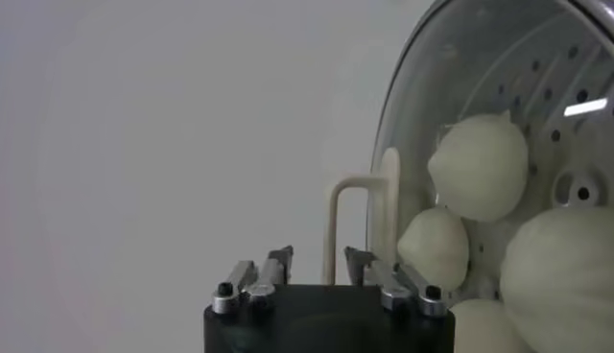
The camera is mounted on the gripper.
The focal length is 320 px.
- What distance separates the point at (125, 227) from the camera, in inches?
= 21.1
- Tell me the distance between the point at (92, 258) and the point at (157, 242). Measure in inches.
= 4.6
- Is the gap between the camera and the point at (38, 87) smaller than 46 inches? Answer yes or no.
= Yes
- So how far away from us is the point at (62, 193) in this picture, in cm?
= 54.1
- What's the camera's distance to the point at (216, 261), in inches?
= 20.9
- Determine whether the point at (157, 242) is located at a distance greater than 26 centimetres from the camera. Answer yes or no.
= Yes
